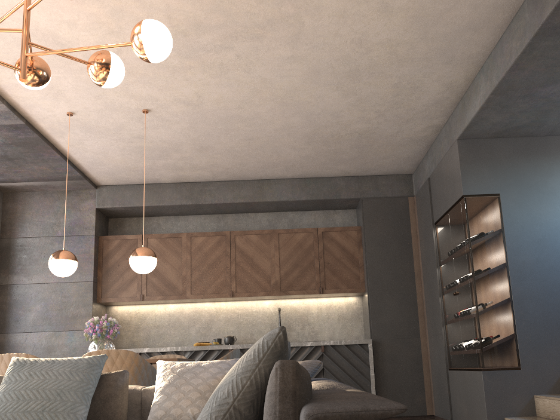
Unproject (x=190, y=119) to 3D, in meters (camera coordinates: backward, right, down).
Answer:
(-5.25, -0.86, -0.87)

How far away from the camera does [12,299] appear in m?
6.49

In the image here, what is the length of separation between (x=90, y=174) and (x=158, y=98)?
2.17 meters

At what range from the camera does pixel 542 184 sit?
5.01m

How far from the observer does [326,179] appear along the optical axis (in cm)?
688

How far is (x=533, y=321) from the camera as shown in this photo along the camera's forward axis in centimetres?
463

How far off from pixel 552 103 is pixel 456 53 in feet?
3.18

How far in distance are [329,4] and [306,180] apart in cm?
332

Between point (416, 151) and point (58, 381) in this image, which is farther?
point (416, 151)

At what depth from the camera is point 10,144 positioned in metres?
5.54

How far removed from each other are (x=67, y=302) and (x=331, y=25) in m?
4.63

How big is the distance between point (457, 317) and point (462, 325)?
150 mm

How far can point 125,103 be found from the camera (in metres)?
4.89

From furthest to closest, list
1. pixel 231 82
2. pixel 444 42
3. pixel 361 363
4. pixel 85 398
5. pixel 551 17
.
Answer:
pixel 361 363
pixel 231 82
pixel 444 42
pixel 551 17
pixel 85 398

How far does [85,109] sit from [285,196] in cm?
271

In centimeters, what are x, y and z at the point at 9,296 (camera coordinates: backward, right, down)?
(-651, -334, 106)

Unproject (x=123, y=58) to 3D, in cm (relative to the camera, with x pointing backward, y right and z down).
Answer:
(-423, -121, -116)

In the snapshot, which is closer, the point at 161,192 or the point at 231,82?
the point at 231,82

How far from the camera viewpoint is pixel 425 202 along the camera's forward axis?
20.4 ft

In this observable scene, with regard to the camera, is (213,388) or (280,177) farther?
(280,177)

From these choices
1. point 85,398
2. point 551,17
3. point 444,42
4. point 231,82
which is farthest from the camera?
point 231,82

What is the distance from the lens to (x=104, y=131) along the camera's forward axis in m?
5.43

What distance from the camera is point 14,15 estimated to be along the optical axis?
3720mm
